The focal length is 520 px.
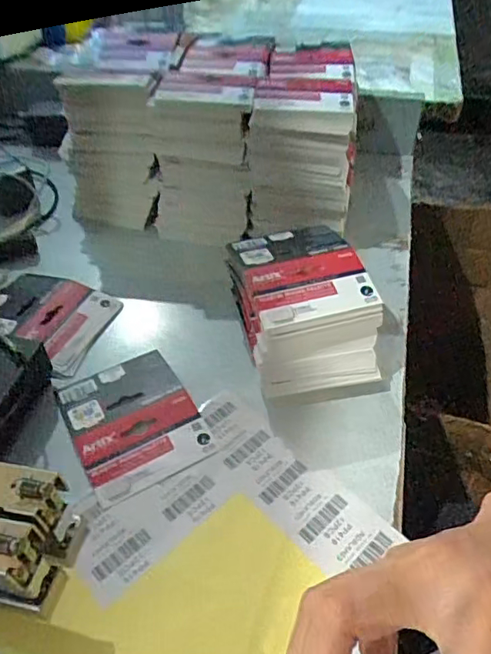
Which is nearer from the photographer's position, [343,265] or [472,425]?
[343,265]

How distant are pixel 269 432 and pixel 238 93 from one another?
1.144ft

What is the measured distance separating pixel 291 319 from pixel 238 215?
0.691 ft

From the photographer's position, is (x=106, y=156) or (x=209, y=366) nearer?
(x=209, y=366)

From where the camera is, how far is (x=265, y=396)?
1.441 ft

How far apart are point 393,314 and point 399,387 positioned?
0.297 ft

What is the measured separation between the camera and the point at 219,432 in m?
0.43

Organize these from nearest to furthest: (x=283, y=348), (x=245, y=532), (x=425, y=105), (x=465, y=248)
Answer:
1. (x=245, y=532)
2. (x=283, y=348)
3. (x=425, y=105)
4. (x=465, y=248)

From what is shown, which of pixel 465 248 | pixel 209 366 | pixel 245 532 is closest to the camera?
pixel 245 532

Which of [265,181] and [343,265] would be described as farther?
[265,181]

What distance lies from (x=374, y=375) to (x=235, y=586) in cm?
20.5

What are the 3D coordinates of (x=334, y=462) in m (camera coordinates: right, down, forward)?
(0.071, 0.107, 0.416)

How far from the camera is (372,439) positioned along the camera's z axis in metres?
0.43

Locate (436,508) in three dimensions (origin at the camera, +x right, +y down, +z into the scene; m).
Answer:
(0.208, 0.197, 0.570)

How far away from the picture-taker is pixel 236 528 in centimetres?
37.6

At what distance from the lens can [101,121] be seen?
0.56m

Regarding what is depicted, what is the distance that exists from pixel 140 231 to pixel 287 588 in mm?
439

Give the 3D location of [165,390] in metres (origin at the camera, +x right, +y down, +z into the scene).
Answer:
(-0.070, 0.055, 0.455)

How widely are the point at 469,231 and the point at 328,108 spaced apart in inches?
18.64

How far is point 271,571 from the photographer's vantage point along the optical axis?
0.36 metres

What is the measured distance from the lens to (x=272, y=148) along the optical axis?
21.16 inches

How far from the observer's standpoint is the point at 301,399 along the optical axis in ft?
1.47

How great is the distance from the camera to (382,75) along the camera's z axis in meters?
0.78
